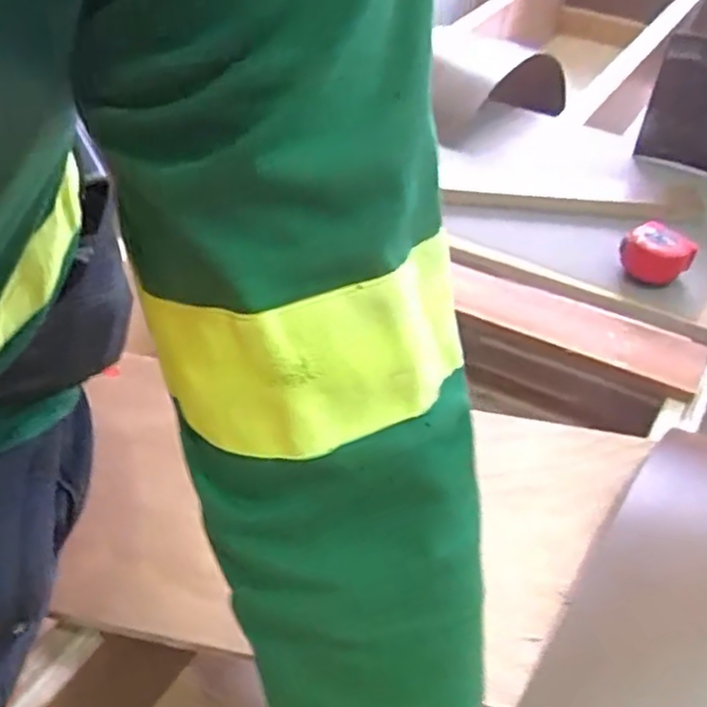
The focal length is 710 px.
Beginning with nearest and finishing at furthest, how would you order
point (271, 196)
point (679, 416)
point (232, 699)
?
point (271, 196), point (232, 699), point (679, 416)

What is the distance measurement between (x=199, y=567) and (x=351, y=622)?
0.960 feet

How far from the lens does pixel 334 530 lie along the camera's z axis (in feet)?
0.725

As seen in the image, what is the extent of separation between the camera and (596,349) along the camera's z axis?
693mm

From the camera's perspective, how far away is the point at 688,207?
0.882 m

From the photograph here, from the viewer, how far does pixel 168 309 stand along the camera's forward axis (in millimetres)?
215

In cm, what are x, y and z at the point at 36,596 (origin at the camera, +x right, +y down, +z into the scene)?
(-17.5, 13.3, 37.5)

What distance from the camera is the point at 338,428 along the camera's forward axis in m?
0.217

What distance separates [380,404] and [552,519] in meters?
0.356

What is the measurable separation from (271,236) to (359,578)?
113mm

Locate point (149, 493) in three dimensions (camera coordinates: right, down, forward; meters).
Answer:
(-0.161, 0.111, 0.548)

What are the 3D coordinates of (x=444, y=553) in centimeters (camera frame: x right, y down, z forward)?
(3.2, 7.0, 24.3)

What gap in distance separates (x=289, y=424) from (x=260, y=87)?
0.091m

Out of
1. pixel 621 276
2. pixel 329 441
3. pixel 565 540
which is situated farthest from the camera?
pixel 621 276

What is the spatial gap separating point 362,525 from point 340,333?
6.3 cm

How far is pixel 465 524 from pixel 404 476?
0.040 m

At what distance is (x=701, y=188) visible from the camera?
882 millimetres

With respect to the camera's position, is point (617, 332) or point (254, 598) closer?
point (254, 598)

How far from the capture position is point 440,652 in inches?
9.67

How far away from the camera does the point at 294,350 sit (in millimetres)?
202

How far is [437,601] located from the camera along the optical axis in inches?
9.53

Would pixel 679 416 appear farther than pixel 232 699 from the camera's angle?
Yes

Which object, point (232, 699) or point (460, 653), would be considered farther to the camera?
point (232, 699)
